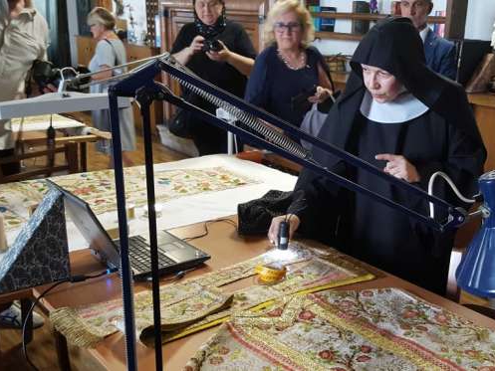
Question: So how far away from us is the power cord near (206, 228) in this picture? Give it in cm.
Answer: 237 centimeters.

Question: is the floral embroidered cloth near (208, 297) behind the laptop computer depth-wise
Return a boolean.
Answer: False

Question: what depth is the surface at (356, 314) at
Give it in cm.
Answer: 181 centimeters.

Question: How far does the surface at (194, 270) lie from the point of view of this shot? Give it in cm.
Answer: 205 centimeters.

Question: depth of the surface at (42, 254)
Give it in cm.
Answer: 195 centimeters.

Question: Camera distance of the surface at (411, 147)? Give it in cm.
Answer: 218 centimeters.

